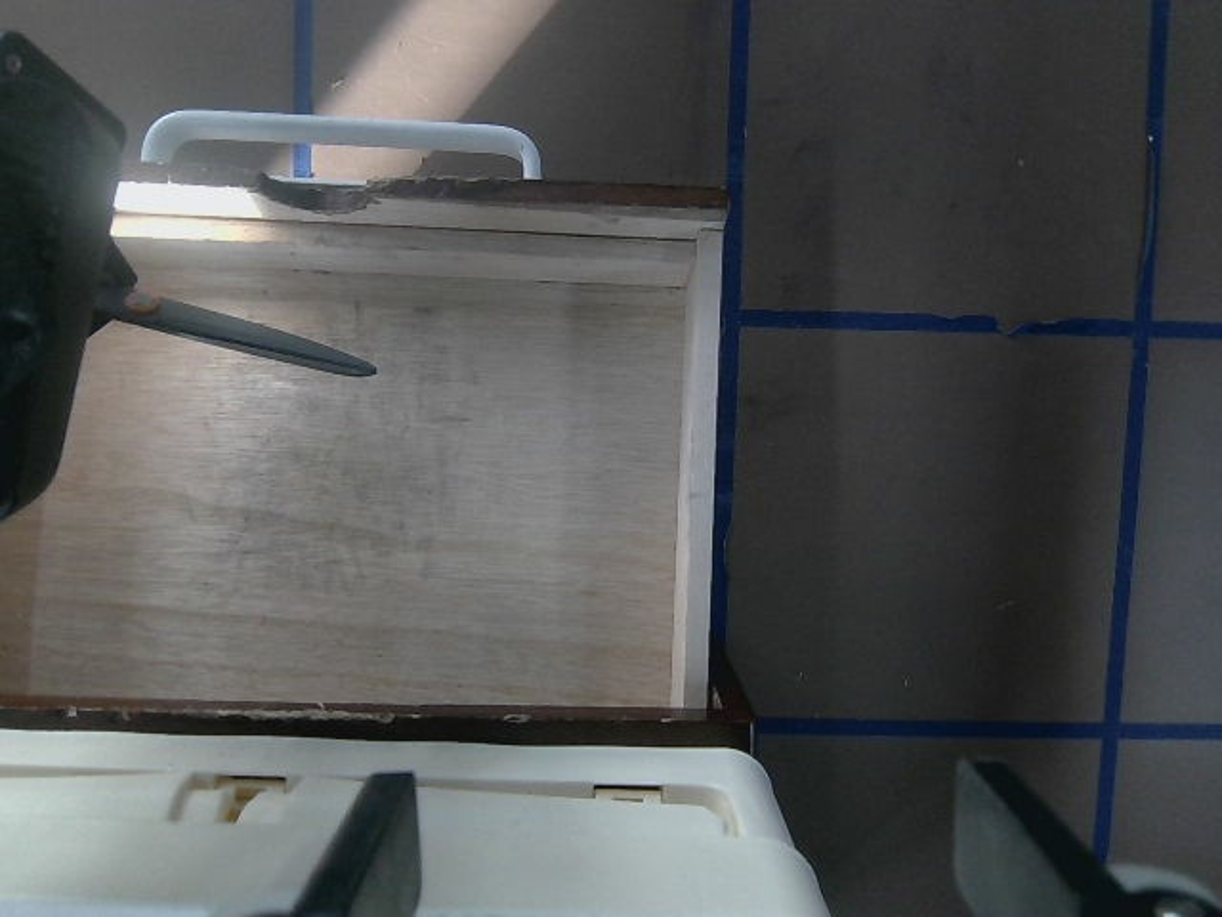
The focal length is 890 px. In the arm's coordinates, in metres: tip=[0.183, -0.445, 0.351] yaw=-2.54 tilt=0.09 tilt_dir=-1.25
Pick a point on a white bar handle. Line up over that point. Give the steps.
White bar handle: at (176, 128)
Spot straight below the gripper: (635, 582)
Error right in the picture ≈ -0.185 m
Error up in the picture ≈ 0.195 m
Picture right, in the arm's axes = (cos(yaw), sin(yaw)) = (cos(-2.54), sin(-2.54)) = (-0.824, -0.566)
Picture up, in the arm's axes = (-sin(yaw), cos(yaw)) = (0.566, -0.824)
Move = error right × picture right + error up × picture up = -0.185 × (-0.824, -0.566) + 0.195 × (0.566, -0.824) = (0.263, -0.056) m
Target = tip + move = (0.183, -0.445) + (0.263, -0.056) = (0.446, -0.501) m
Length of the move = √(0.263² + (-0.056)²) = 0.269 m
Already lined up (within 0.02 m)? 0.269 ≥ 0.02, so no
